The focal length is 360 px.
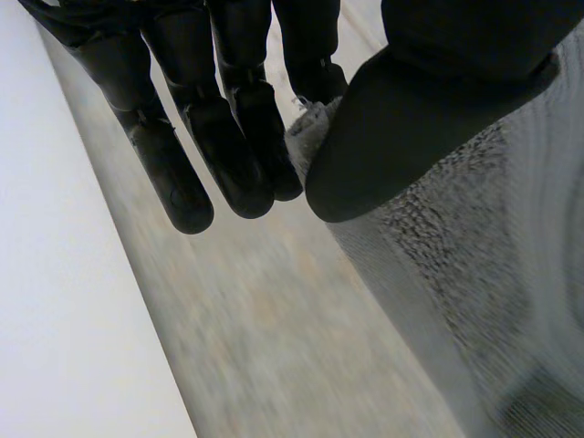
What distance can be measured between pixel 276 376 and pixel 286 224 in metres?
0.237

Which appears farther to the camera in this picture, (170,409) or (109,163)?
(109,163)

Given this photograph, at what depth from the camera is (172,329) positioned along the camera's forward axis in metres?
0.576

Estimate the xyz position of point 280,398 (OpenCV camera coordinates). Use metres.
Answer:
(-0.018, 0.263, 0.532)

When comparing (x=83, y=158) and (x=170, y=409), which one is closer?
(x=170, y=409)

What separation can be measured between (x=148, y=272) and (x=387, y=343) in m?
0.403

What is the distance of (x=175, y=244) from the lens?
60.9 cm

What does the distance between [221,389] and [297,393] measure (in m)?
0.117

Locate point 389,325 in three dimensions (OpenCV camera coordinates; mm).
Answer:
(145, 156, 538)

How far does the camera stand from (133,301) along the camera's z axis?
1.871 feet

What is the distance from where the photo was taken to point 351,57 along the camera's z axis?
60.7 cm

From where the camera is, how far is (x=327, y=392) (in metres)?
0.526

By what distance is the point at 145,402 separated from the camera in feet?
1.564

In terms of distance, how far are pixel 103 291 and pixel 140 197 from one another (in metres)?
0.186

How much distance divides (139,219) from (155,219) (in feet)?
0.102

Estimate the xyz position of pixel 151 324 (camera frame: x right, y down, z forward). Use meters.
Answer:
(-0.228, 0.166, 0.577)

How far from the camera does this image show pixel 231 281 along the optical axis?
58.3 centimetres

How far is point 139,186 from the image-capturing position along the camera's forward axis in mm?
644

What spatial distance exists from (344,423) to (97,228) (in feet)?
1.617

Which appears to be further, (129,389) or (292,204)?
(292,204)

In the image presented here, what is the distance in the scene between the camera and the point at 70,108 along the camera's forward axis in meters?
0.704
